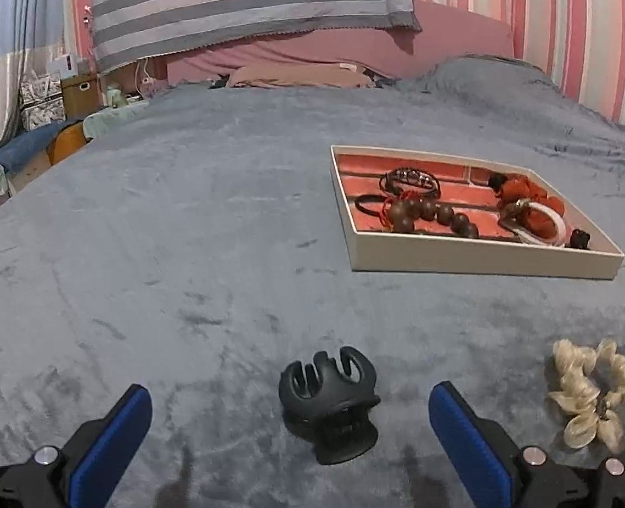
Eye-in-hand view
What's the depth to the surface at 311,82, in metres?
About 1.378 m from the camera.

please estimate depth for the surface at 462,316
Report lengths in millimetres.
Its depth is about 226 mm.

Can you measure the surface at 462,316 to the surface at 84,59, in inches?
Close to 90.1 in.

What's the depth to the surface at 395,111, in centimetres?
88.4 cm or so.

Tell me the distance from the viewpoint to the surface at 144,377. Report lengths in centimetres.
I'd estimate 17.4 cm.

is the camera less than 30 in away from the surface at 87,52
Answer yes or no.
No

